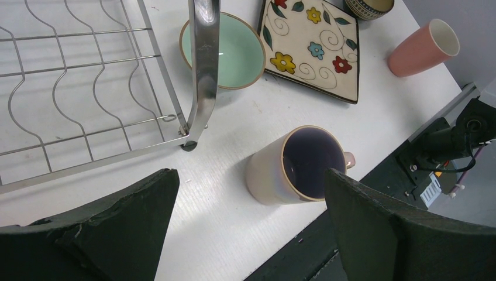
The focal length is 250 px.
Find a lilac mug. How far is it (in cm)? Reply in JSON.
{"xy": [298, 167], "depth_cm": 37.0}
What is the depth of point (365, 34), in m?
0.561
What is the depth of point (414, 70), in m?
0.524
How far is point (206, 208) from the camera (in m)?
0.341
